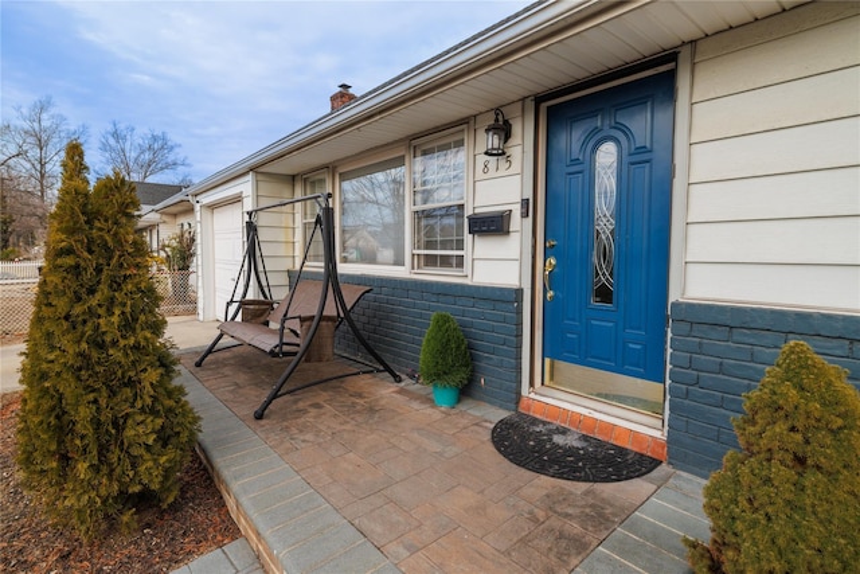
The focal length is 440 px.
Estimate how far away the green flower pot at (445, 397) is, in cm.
324.8
